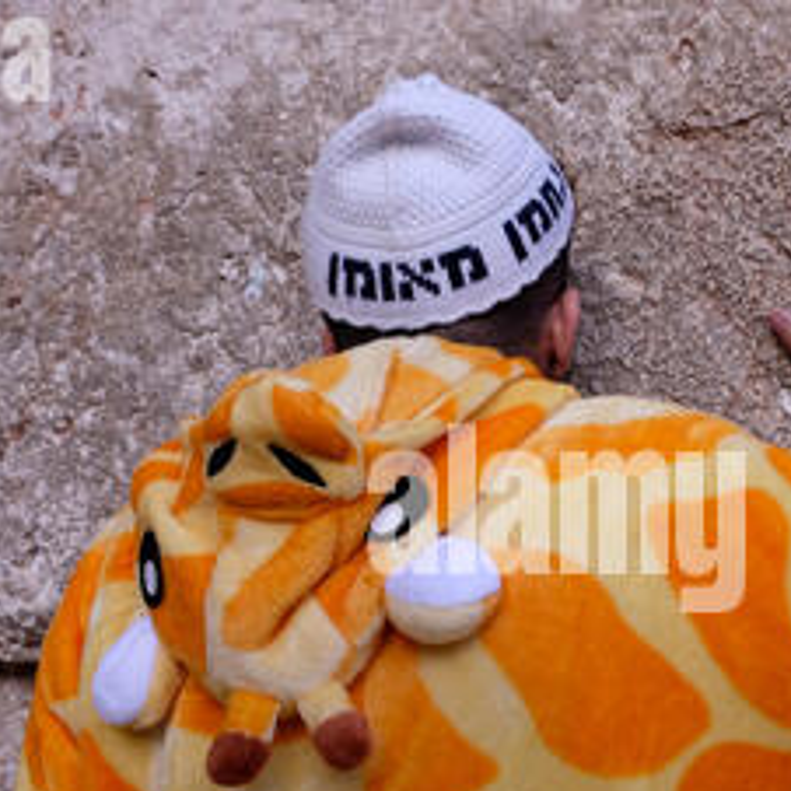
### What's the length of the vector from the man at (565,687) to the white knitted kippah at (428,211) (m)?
0.35 m.

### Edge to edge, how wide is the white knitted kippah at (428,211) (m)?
0.19 m.

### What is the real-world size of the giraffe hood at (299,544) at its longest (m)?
0.31 m.

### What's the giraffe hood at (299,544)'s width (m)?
0.22 m.

